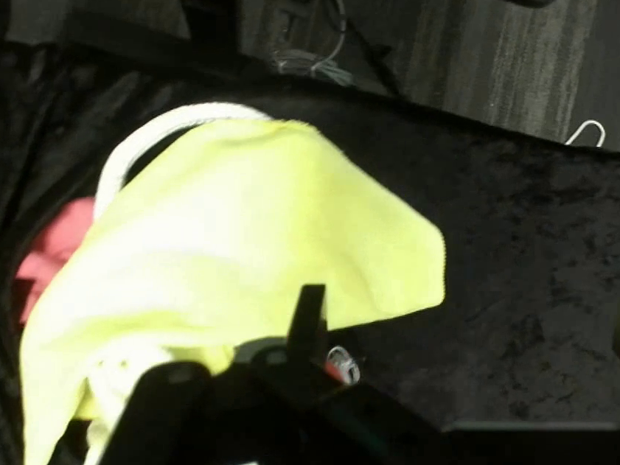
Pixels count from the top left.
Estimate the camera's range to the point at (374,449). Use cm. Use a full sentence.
Seen from the camera, the point at (374,449) lies at a depth of 8 cm.

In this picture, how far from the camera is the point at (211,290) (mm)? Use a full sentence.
The point at (211,290) sits 345 mm from the camera.

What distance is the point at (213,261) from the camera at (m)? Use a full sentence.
From the viewpoint of this photo, the point at (213,261) is 0.35 m away.

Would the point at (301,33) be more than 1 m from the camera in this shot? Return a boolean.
True

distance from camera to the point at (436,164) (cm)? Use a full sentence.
From the lens, the point at (436,164) is about 42 cm away.

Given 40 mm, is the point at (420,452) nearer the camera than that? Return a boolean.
False

